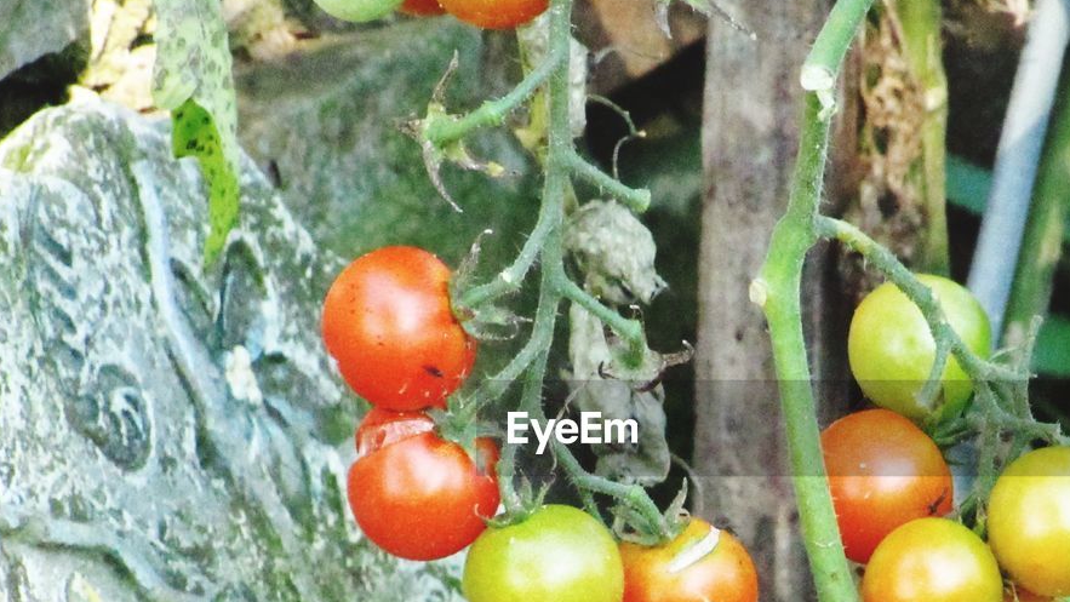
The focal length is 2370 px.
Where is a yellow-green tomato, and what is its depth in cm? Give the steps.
Location: (547, 583)
Opposite edges: (467, 598), (621, 569)
Size in pixels = √((621 − 467)² + (598 − 569)²) = 157 px
Real size ≈ 2.8 cm
Depth = focal length × real size / size in pixels = 2370 × 2.8 / 157 = 42.3 cm
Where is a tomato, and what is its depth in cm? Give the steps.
Location: (398, 330)
Opposite edges: (365, 256), (430, 406)
Size in pixels = √((430 − 365)² + (406 − 256)²) = 163 px
Real size ≈ 3.0 cm
Depth = focal length × real size / size in pixels = 2370 × 3.0 / 163 = 43.6 cm
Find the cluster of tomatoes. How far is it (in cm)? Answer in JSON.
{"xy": [950, 560], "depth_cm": 42.0}
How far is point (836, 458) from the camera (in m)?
0.44
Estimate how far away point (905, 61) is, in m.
0.60
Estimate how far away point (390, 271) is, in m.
0.43
